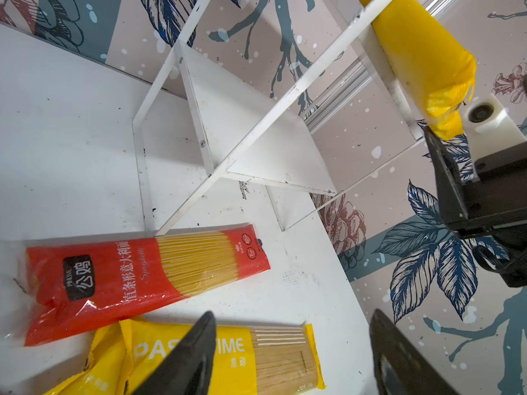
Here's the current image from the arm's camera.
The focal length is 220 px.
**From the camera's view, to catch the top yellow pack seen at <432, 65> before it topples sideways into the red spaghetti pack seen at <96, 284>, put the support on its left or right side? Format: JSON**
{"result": "left"}

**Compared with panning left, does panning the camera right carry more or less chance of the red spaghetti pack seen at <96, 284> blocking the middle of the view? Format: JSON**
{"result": "less"}

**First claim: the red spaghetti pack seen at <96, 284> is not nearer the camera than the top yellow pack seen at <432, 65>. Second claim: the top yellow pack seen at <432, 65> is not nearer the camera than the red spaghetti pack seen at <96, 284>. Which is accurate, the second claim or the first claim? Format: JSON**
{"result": "the first claim"}

